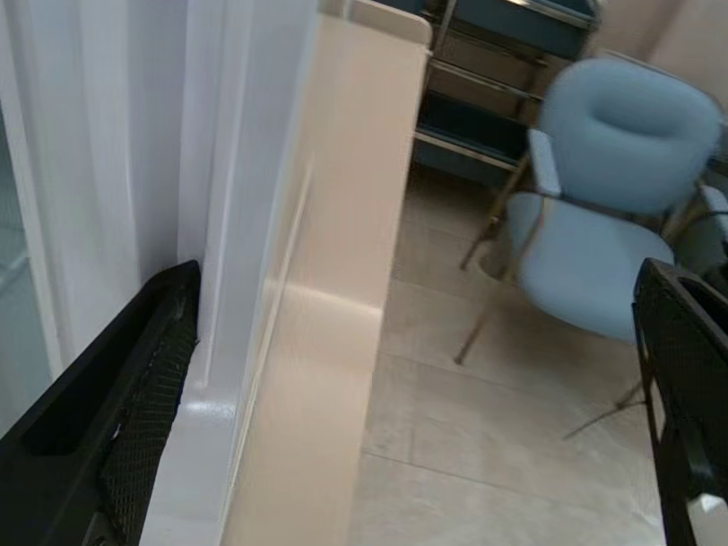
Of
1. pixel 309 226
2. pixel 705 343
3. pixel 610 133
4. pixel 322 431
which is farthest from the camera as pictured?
pixel 610 133

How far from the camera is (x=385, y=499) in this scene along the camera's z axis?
1.314m

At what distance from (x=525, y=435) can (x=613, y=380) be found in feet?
1.545

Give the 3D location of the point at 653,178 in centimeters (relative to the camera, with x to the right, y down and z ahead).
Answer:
(83.7, -27.2, 168.2)

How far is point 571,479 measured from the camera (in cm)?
153.0

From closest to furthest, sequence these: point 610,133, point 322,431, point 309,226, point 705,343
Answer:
point 705,343 → point 322,431 → point 309,226 → point 610,133

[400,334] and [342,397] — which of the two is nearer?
[342,397]

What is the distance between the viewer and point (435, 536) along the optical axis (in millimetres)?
1290

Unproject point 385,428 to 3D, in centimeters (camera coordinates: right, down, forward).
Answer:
(5.4, 38.9, 145.2)

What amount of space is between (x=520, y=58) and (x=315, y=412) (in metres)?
1.936

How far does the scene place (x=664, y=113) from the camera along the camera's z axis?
1.624m

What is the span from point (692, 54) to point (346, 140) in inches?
73.80

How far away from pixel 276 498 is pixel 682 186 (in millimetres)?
1749

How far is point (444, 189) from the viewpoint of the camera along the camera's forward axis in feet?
7.641

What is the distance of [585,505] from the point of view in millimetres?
1486

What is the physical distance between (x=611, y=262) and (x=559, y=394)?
45.2 centimetres

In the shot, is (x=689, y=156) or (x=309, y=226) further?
(x=689, y=156)

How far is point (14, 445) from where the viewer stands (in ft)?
0.267

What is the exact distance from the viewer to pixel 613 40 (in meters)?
2.029

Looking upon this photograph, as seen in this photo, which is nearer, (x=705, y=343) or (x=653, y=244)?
(x=705, y=343)

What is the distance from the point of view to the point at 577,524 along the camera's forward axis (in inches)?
56.62

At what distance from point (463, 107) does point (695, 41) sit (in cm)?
80.1

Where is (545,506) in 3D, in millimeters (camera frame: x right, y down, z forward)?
(462, 591, 1445)
